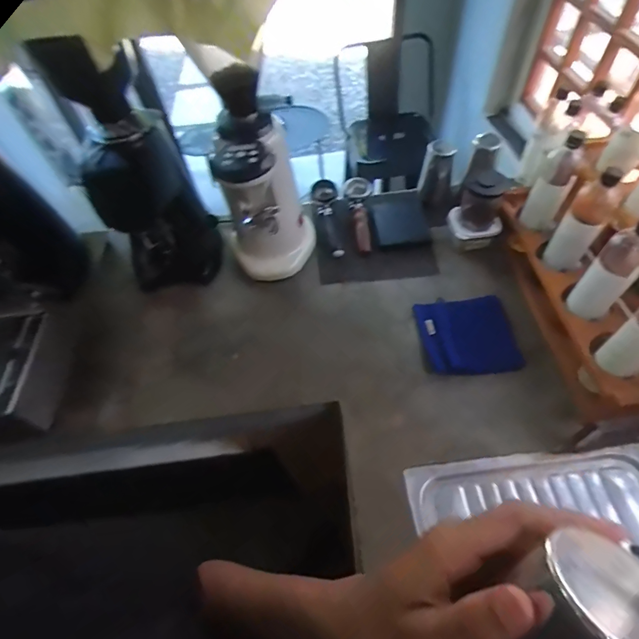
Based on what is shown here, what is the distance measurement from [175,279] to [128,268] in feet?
0.387

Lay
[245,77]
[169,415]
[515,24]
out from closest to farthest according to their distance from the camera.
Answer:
[245,77], [169,415], [515,24]

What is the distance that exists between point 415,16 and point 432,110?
1.047 feet

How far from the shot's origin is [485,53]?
1.463 meters

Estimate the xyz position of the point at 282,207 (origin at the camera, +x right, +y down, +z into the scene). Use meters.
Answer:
(-0.081, -0.248, 0.887)

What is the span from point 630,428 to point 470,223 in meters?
0.536

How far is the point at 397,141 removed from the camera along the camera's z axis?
1638mm

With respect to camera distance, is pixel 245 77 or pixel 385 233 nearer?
pixel 245 77

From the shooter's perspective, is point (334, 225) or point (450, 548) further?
point (334, 225)

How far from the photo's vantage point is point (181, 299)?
0.941 metres

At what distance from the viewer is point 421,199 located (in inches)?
44.76

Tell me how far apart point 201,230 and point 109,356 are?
16.58 inches

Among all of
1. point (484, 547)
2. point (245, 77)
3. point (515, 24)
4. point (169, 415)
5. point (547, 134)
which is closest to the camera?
point (484, 547)

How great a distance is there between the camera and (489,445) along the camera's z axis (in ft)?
2.285

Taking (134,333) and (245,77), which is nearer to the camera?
(245,77)

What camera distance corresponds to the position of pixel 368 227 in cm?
103.0

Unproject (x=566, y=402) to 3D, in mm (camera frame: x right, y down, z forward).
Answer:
(460, 155, 746)

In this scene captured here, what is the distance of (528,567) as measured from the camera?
19.8 cm

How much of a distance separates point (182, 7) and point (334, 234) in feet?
1.914

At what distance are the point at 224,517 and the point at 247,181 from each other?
77.8 cm

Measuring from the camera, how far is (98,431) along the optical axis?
78.0 cm

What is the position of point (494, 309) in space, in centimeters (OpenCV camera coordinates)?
(37.5, -2.1, 85.8)

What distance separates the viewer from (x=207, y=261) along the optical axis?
1036mm
